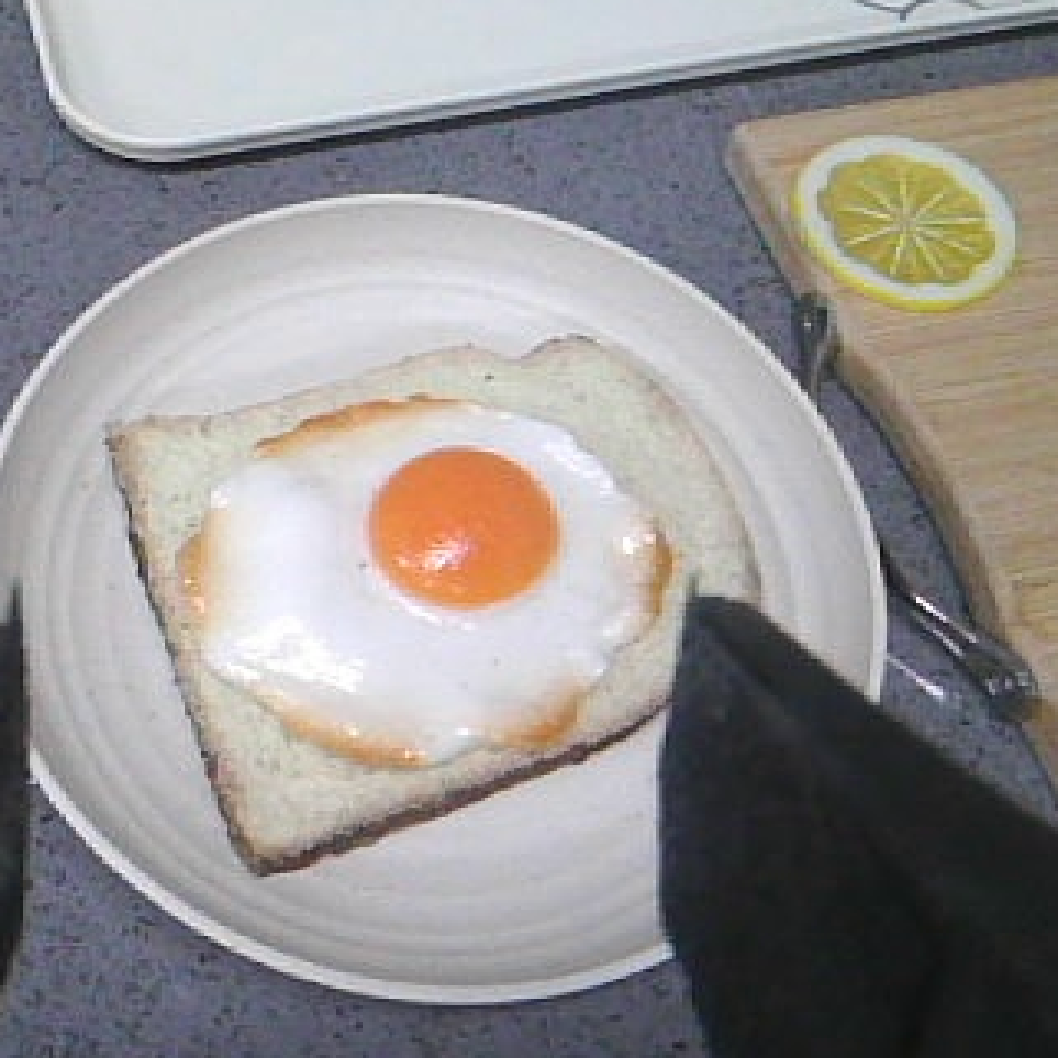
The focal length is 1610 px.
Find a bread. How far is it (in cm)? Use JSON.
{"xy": [294, 802], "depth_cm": 32.4}
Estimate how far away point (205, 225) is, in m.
0.439
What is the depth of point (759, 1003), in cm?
9.7
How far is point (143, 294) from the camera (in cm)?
39.3
